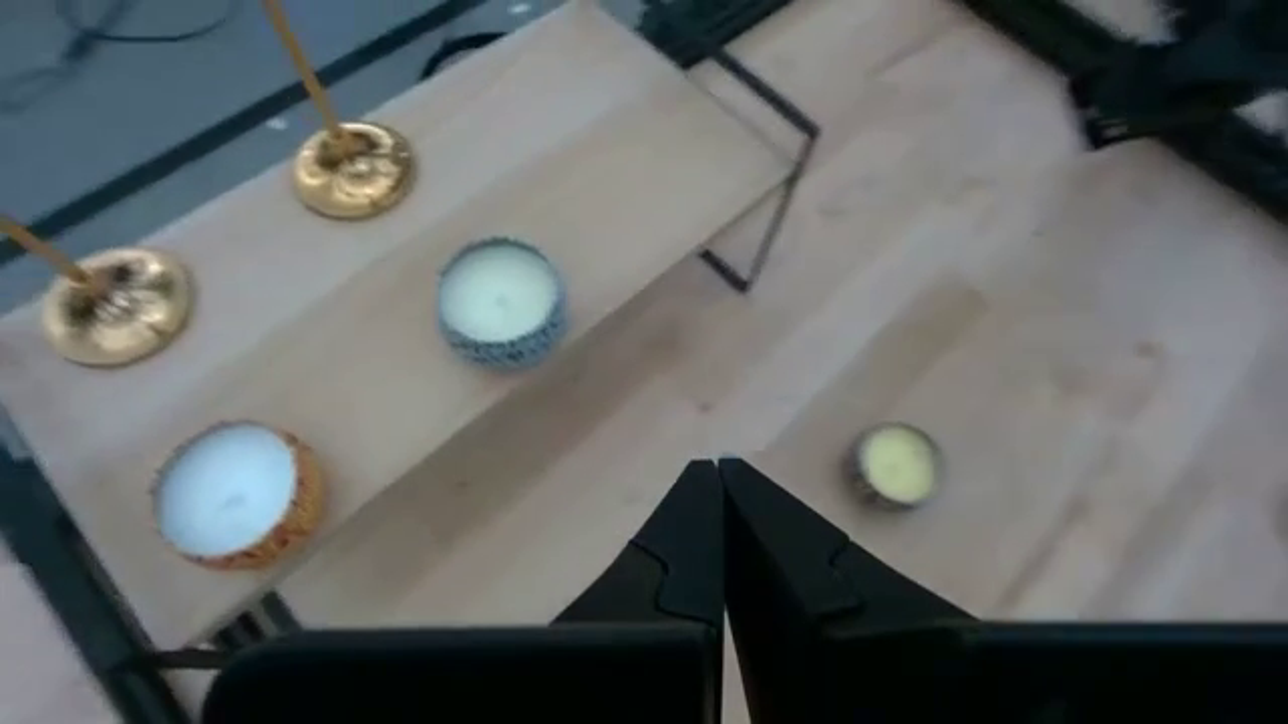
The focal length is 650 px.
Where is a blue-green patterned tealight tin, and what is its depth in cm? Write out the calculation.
Location: (504, 294)
Edges: (502, 238), (502, 369)
Size in the image = 369 − 238 = 131 px
True size ≈ 6.5 cm
Depth = focal length × true size ÷ size in the image = 650 × 6.5 ÷ 131 = 32.3 cm
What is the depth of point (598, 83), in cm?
40.7
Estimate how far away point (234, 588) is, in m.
0.279
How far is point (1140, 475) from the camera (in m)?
0.496
